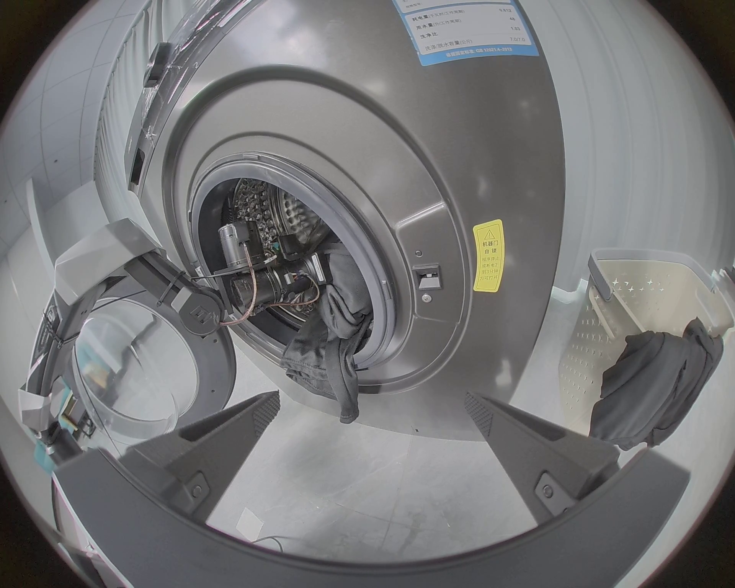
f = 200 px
Prompt: Is the spot at pixel (x=467, y=355) nearer to the camera than the spot at pixel (x=284, y=312), or the other way round?
Response: the spot at pixel (x=467, y=355)

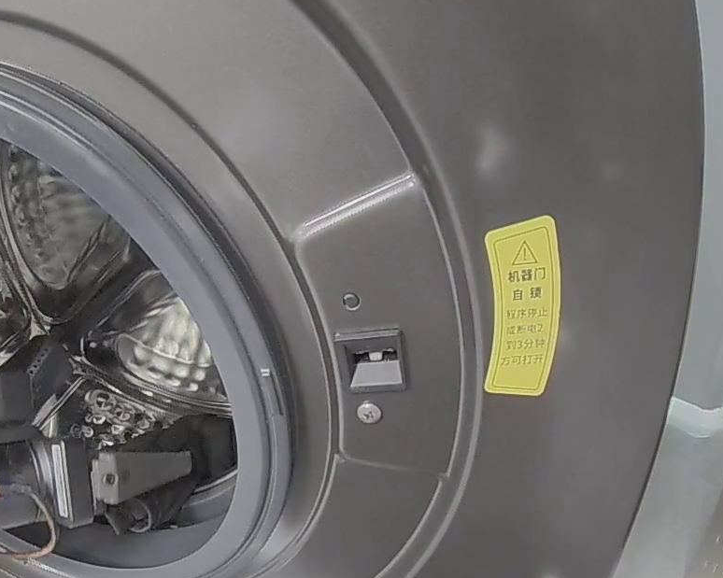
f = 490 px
Prompt: Is the spot at pixel (x=133, y=566) nearer to the camera than the spot at pixel (x=247, y=321), or the other way round?
Response: the spot at pixel (x=247, y=321)

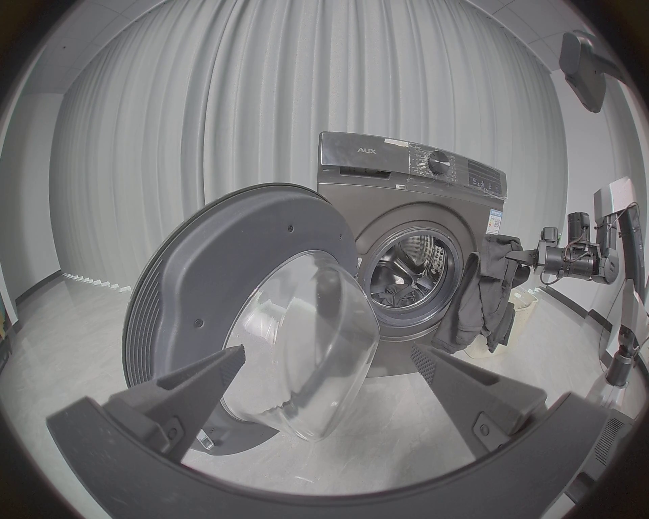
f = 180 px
Prompt: Is the spot at pixel (x=271, y=273) nearer to the camera than the spot at pixel (x=438, y=208), or the other way round?
Response: the spot at pixel (x=271, y=273)

